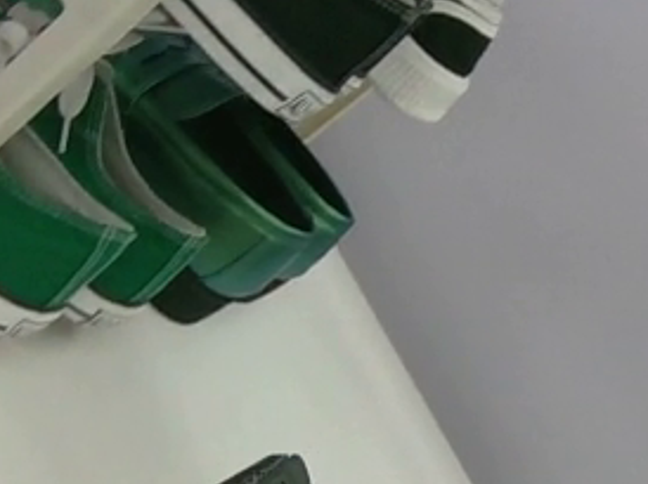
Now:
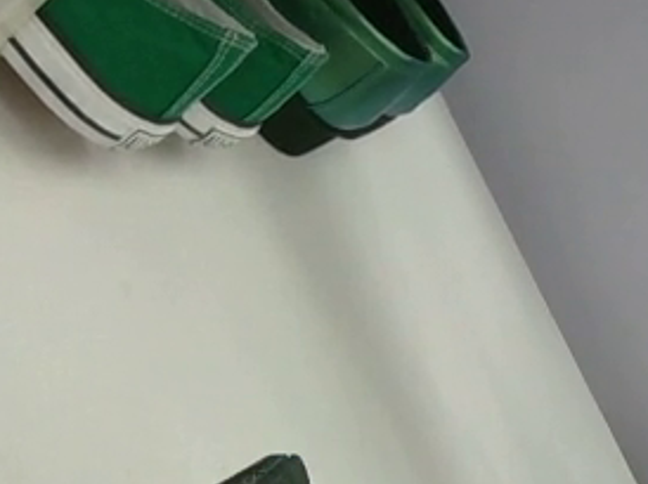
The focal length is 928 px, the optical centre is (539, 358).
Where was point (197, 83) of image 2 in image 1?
[79, 274]
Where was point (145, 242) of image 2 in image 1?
[34, 421]
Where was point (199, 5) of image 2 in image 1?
[81, 203]
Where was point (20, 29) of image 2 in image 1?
out of view
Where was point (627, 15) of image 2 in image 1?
[509, 170]
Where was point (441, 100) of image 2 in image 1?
[338, 257]
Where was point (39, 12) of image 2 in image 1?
out of view
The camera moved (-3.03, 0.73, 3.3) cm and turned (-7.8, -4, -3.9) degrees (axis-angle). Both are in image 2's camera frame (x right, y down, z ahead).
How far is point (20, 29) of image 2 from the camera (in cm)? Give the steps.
Match in image 1: out of view, so can't triangulate
Estimated depth ≈ 35.8 cm
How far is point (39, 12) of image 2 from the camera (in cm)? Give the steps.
Match in image 1: out of view, so can't triangulate
Estimated depth ≈ 35.9 cm
